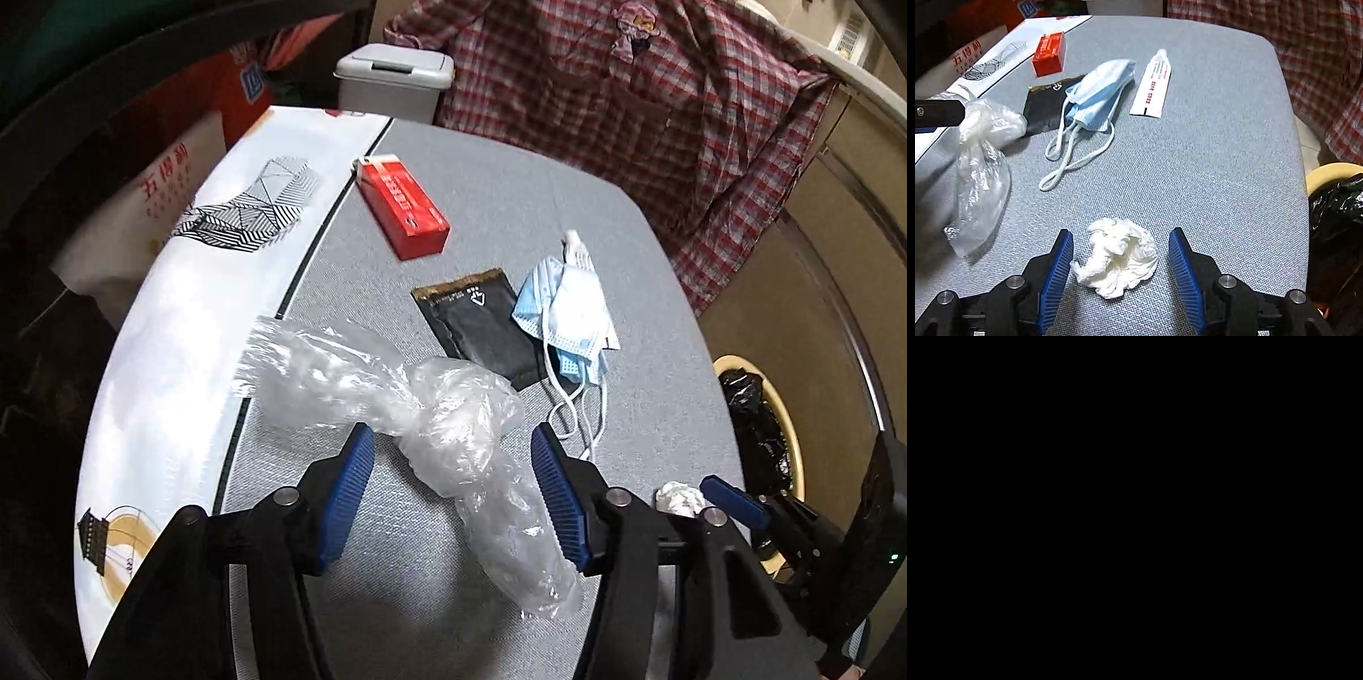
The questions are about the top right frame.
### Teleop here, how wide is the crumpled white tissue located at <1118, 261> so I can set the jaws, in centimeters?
3.8 centimeters

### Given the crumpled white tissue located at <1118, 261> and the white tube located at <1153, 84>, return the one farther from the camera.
the white tube

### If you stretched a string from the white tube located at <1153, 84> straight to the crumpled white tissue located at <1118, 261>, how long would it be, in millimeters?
181 millimeters

